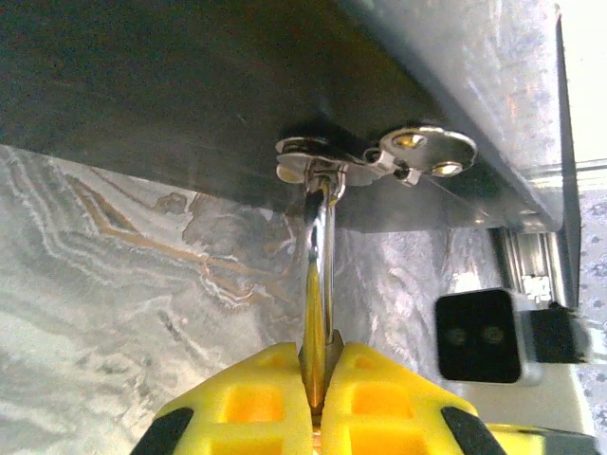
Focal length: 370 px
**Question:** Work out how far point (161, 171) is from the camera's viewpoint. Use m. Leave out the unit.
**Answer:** 0.095

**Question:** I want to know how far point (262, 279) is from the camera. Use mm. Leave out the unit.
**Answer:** 137

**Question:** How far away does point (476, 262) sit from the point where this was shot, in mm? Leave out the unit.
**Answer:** 346

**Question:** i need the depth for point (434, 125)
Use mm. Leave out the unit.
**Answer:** 61

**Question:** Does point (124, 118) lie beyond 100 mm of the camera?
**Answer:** No

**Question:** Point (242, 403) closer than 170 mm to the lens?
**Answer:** Yes

